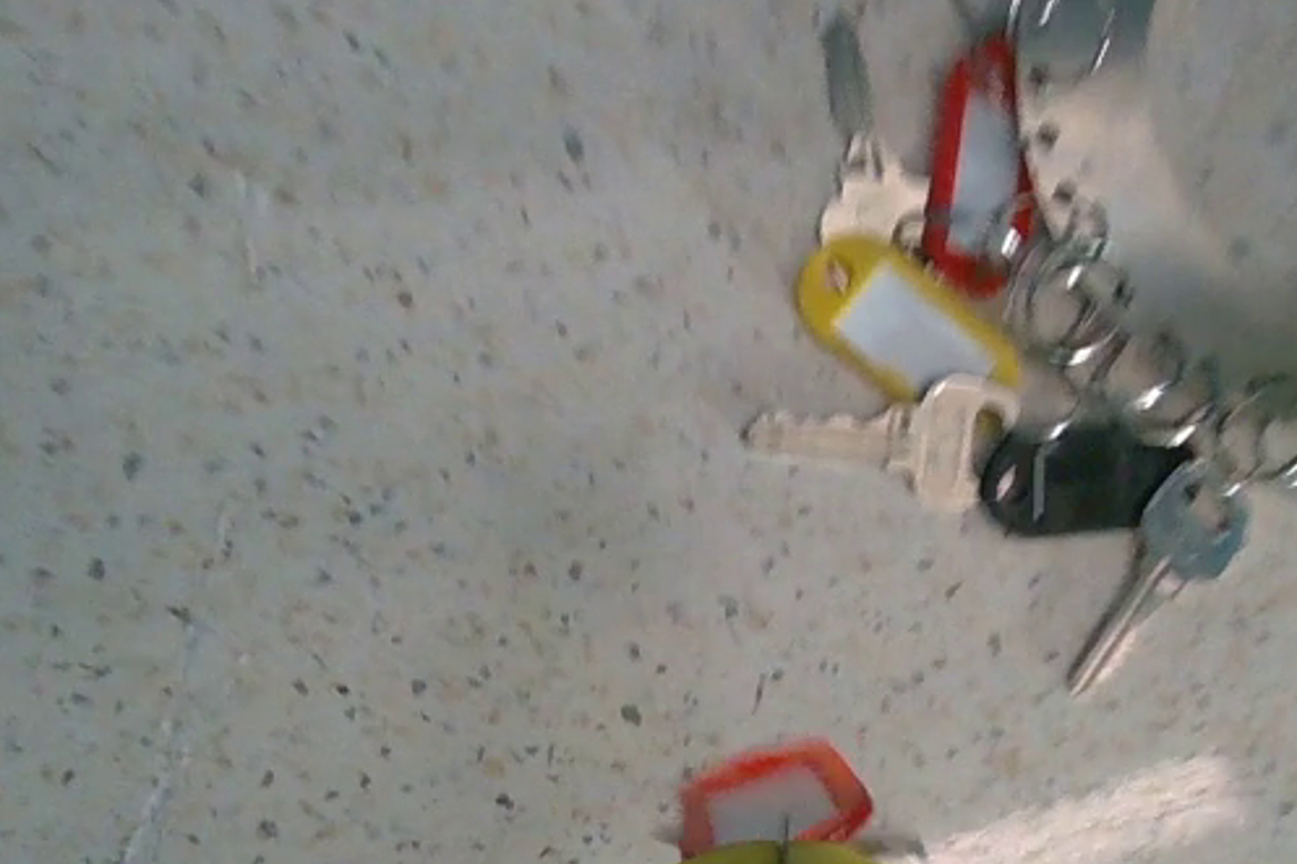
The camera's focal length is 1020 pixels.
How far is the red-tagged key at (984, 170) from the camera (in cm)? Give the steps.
True span ≈ 5.0 cm
Edges: (967, 291), (1004, 38)
Apparent span = √((1004 - 967)² + (291 - 38)²) = 256 px
Distance = focal length × true span / apparent span = 1020 × 5.0 / 256 = 19.9 cm
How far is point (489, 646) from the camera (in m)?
0.185
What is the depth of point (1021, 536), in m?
0.200
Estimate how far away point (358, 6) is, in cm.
17.7
